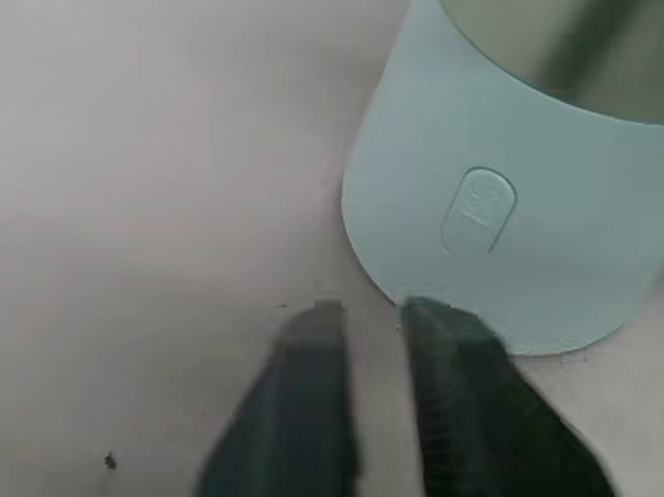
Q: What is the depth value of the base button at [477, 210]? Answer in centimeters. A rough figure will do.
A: Close to 12 centimeters.
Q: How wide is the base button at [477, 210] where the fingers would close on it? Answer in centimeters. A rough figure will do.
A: I'd put it at 1 centimeter.
